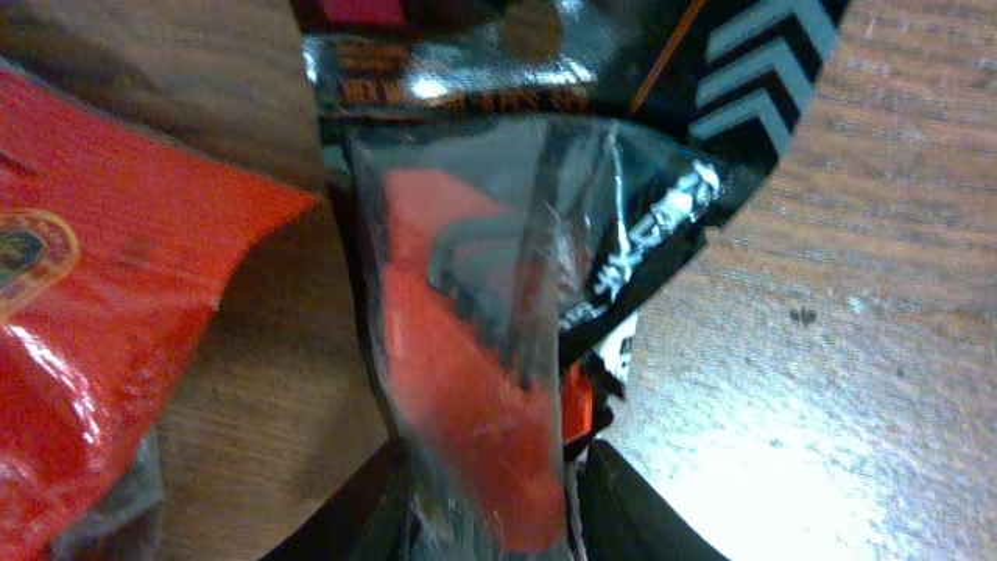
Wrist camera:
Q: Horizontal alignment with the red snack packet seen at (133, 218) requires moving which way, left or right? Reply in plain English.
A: The lateral correction needed for the red snack packet seen at (133, 218) is to the left.
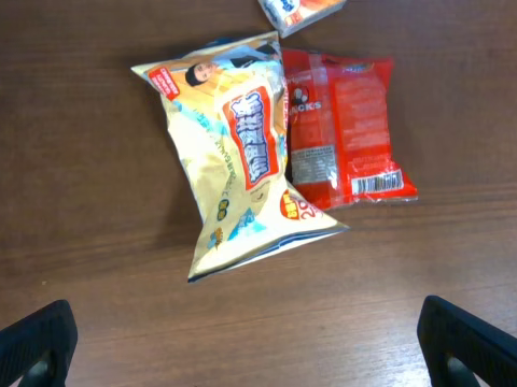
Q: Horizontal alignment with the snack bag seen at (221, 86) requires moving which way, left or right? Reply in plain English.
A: The lateral correction needed for the snack bag seen at (221, 86) is to the left.
